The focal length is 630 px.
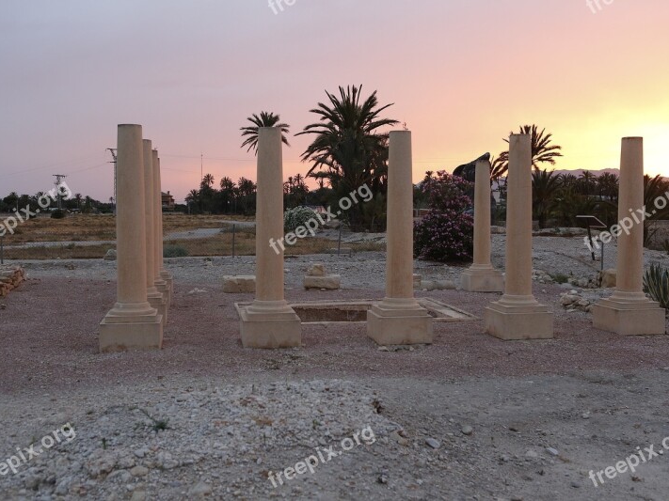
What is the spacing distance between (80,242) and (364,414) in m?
30.7

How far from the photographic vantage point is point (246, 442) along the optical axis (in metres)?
5.13

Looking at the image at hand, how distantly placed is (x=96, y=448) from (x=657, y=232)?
3221 centimetres

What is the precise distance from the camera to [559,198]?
128 feet

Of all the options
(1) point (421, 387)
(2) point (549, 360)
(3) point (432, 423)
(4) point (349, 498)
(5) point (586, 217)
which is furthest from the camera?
(5) point (586, 217)

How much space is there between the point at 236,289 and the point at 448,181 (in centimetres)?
1115

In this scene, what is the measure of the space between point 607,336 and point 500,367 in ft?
9.66

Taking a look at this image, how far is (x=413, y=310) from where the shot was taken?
9.62 meters

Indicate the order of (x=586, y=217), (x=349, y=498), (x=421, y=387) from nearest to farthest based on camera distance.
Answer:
(x=349, y=498) → (x=421, y=387) → (x=586, y=217)

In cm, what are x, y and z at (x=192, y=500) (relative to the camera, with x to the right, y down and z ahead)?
(-100, 176, 440)

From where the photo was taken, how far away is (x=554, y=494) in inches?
189

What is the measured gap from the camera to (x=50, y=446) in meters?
5.14

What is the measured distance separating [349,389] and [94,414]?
2.49m

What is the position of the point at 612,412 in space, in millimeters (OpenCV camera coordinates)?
(2910, 1696, 6513)

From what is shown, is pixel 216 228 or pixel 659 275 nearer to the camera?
pixel 659 275

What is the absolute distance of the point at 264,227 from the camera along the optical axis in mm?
9297

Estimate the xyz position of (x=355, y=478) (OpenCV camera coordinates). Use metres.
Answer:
(0.16, 1.77, 4.83)

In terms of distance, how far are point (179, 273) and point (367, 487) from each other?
16051 mm

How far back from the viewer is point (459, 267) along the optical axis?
21643 mm

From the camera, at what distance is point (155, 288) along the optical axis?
37.9 feet

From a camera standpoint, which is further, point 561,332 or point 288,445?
point 561,332

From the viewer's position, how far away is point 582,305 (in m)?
12.8

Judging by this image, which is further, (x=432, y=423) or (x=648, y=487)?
(x=432, y=423)
